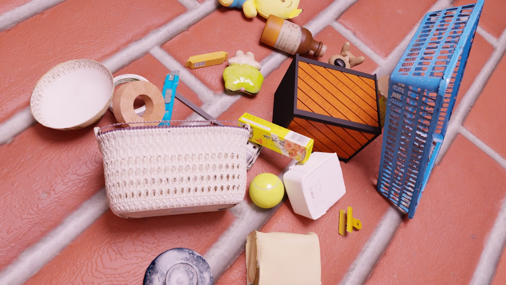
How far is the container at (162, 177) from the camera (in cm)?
59.7
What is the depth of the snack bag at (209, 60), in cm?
80.0
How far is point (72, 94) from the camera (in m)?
0.620
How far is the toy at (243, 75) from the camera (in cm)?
80.1
